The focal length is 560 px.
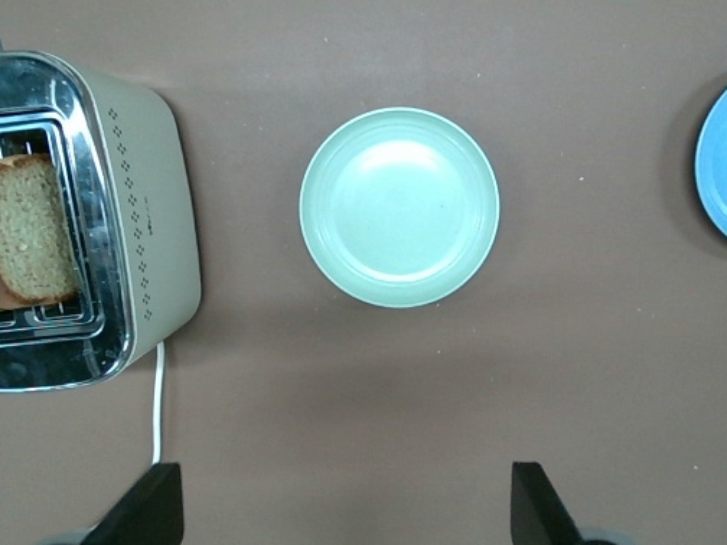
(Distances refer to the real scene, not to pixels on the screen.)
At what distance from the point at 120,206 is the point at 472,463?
45.1 centimetres

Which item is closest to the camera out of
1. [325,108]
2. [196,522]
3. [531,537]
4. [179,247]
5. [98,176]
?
[531,537]

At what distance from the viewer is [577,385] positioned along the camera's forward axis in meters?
0.60

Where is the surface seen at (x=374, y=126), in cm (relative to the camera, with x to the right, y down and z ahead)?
(1.1, -14.4, 54.7)

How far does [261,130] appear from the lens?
0.57 m

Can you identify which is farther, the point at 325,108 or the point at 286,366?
the point at 286,366

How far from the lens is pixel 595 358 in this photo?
598 mm

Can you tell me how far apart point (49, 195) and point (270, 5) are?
28.1 centimetres

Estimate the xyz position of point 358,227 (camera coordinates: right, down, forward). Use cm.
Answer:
(-0.5, -4.7, 57.6)

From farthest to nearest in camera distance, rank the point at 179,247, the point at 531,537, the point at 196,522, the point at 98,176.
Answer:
1. the point at 196,522
2. the point at 179,247
3. the point at 98,176
4. the point at 531,537

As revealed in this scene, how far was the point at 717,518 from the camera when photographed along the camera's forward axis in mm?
625

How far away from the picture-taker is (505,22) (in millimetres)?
540

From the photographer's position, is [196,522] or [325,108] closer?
[325,108]

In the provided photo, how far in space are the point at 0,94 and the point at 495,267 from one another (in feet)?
1.48

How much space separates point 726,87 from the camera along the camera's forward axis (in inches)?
21.24

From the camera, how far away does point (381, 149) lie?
22.02 inches

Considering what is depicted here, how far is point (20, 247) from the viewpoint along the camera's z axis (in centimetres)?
38.8

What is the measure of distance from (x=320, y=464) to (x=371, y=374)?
12.2cm

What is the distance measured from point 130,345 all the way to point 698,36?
59.5 cm

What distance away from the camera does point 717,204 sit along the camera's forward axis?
1.799ft

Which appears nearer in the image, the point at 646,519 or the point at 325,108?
the point at 325,108

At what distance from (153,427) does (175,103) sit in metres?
0.35

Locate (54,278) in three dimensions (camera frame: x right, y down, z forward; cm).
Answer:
(-22.7, 0.5, 41.7)
